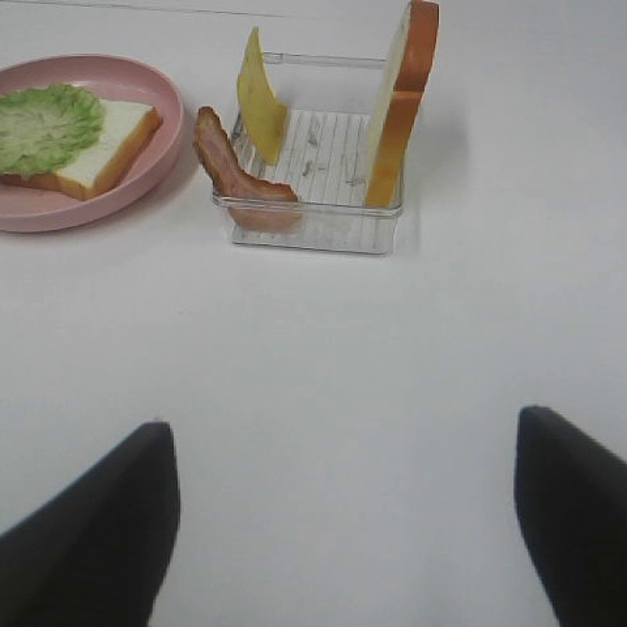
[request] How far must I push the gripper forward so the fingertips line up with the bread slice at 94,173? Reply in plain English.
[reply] In the pointing direction, the distance still to close between the jaws and the bread slice at 94,173 is 39.2 centimetres.
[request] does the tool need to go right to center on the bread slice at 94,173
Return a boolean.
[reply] False
